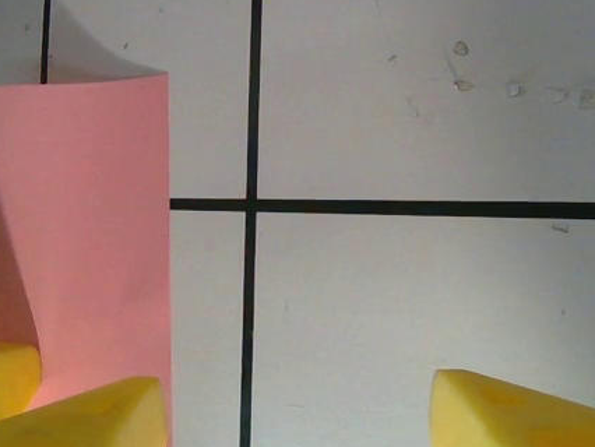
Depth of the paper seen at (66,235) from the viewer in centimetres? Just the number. 21.0
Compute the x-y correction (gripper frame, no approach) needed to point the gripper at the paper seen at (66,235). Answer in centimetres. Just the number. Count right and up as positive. [-8.5, -3.4]
